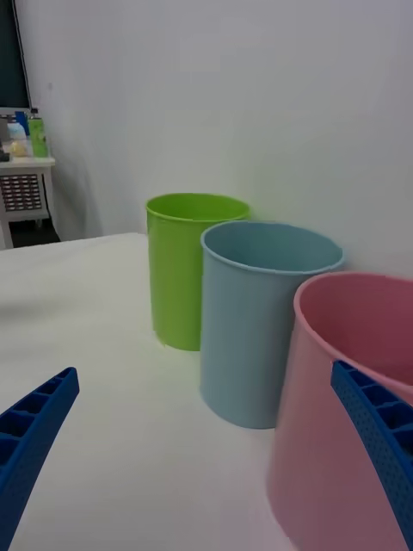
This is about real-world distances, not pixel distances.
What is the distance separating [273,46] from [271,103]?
2.82 inches

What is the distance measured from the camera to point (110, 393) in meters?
0.462

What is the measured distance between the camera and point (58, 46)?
163.8cm

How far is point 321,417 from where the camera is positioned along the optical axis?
9.55 inches

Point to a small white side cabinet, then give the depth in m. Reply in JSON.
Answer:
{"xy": [24, 185], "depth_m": 3.267}

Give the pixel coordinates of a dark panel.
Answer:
(11, 52)

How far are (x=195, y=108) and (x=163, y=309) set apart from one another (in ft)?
1.342

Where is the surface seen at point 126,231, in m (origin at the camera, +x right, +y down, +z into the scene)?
(-0.275, -0.170, 1.225)

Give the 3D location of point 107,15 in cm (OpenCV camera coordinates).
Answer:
(-28.2, -77.7, 99.0)

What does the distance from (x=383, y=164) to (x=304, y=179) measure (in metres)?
0.116

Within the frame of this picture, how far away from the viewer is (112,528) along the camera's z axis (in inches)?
12.35

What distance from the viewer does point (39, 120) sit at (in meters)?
1.489

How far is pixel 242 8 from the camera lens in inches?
19.70

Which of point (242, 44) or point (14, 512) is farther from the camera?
point (242, 44)

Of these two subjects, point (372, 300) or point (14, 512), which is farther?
point (372, 300)

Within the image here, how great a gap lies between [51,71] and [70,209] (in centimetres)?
80.2

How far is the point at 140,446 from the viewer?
0.393 metres

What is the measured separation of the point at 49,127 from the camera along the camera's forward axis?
239.5 cm

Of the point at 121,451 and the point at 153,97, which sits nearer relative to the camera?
the point at 121,451
